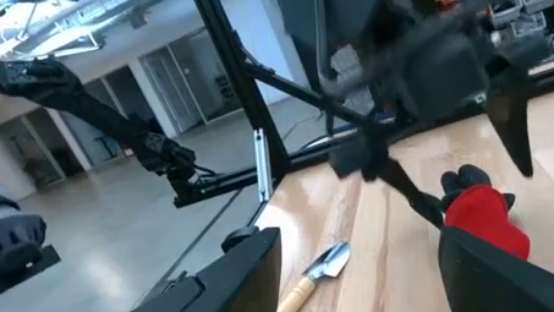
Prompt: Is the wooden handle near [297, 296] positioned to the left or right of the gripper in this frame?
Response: Left.

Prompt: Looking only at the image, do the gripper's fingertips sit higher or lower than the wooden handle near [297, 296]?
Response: Higher.

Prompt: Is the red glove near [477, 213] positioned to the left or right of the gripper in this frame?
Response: Right.

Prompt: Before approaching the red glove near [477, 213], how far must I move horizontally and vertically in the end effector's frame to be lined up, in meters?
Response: 0.12 m to the right and 0.09 m down.

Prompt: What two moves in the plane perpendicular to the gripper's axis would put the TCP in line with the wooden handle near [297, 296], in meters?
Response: 0.03 m to the left and 0.20 m down.

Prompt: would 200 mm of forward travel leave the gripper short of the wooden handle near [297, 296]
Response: Yes.

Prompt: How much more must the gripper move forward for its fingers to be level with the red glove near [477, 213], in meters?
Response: 0.20 m.

